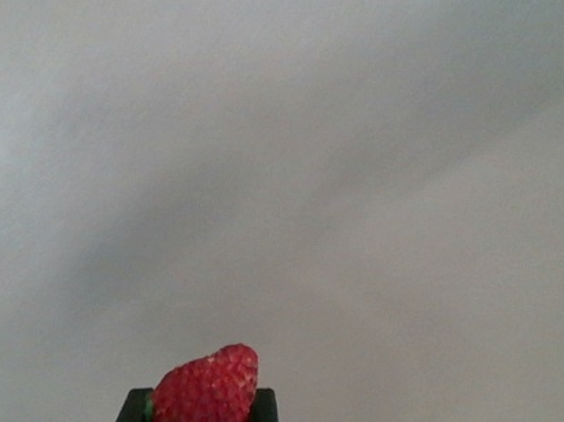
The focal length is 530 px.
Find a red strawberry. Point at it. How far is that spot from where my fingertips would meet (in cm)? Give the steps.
Where the fingertips would meet: pixel (201, 414), depth ≈ 16.4 cm
Red strawberry: pixel (198, 410), depth ≈ 13.9 cm
Ahead = object depth − fingertip depth = 13.9 − 16.4 = -2.5 cm
Right of the fingertips ≈ 0.1 cm
Down from the fingertips ≈ -1.0 cm
Total distance = √(ahead² + right² + down²) = √((-2.5)² + 0.1² + (-1.0)²) = 2.7 cm
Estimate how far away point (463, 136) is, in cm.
24.5
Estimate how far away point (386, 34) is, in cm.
22.8
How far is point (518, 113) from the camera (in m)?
0.239
